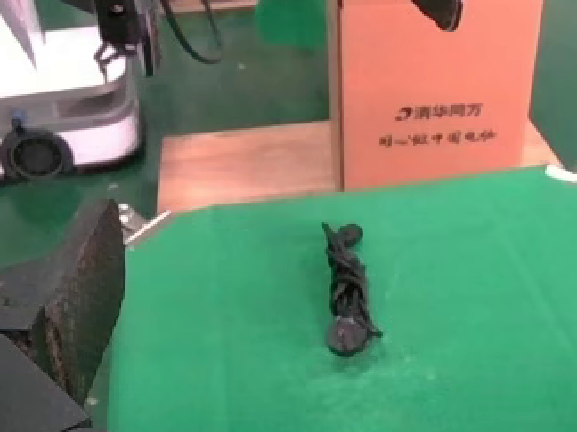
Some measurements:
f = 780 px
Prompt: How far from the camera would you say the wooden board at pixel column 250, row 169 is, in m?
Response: 2.169 meters.

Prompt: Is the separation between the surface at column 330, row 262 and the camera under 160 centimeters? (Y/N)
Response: Y.

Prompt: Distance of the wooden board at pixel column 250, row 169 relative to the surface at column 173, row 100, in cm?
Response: 54.8 centimeters.

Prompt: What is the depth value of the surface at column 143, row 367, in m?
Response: 0.765 meters.

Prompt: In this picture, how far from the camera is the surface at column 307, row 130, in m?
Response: 2.307 meters.

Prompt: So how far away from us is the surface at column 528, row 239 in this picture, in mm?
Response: 885 millimeters.

